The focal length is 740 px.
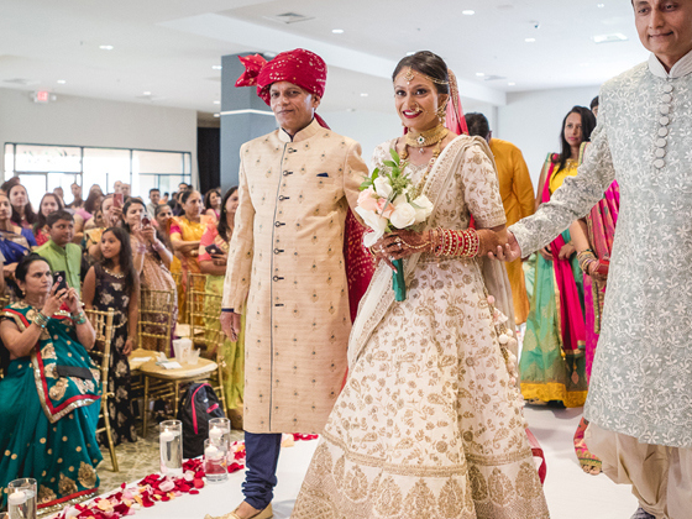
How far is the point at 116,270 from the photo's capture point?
14.8 feet

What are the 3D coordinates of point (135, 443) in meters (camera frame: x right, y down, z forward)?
(-1.21, 1.06, 4.39)

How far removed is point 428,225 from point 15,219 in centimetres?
486

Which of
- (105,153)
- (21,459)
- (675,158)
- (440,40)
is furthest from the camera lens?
(105,153)

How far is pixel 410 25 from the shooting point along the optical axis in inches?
385

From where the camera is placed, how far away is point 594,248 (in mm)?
3281

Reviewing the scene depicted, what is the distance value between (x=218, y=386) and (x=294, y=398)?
7.41 feet

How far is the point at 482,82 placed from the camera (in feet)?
49.8

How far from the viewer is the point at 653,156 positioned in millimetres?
1812

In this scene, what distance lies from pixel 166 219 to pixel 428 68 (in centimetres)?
483

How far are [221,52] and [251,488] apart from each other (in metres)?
8.90

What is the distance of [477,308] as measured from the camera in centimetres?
207

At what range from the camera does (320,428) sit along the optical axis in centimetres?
247

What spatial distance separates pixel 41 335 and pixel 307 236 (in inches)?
64.1

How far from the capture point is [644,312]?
1.84m

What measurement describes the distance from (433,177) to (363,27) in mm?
8478

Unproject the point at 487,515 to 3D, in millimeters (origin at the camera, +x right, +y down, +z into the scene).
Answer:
(385, 695, 1985)

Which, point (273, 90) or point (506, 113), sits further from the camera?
point (506, 113)

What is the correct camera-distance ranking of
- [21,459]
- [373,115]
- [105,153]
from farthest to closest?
[373,115]
[105,153]
[21,459]

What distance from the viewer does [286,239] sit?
8.14 feet

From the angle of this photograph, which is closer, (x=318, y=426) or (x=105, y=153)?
(x=318, y=426)

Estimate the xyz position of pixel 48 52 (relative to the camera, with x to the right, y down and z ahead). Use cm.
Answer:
(-427, -299, 1095)

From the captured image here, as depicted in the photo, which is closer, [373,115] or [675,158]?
[675,158]
